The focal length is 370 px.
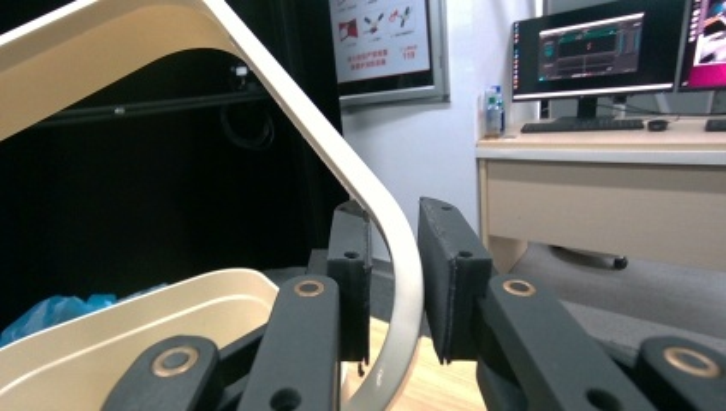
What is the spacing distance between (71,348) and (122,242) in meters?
1.28

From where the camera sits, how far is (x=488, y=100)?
1.49 meters

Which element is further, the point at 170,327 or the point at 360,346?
the point at 170,327

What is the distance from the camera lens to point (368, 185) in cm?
9.9

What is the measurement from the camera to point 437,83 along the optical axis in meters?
1.51

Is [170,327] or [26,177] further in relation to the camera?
[26,177]

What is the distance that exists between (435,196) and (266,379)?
170.4 cm

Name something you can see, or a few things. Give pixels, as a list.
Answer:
- ring [377,214]

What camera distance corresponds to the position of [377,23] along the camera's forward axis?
158.5 centimetres

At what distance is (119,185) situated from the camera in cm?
129.8

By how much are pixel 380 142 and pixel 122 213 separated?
112.2cm

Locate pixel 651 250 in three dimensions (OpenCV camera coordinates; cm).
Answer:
(99.0, 15.3, 125.6)

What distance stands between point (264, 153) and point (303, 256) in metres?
0.59

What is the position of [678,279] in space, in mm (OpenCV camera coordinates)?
(1414, 329, 1641)

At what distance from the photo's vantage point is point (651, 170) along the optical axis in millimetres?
1176

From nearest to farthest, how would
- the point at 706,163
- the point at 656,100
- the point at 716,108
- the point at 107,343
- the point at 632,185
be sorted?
the point at 107,343 → the point at 706,163 → the point at 632,185 → the point at 716,108 → the point at 656,100

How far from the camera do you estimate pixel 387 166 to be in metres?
1.83

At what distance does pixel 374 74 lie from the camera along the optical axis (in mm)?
1681
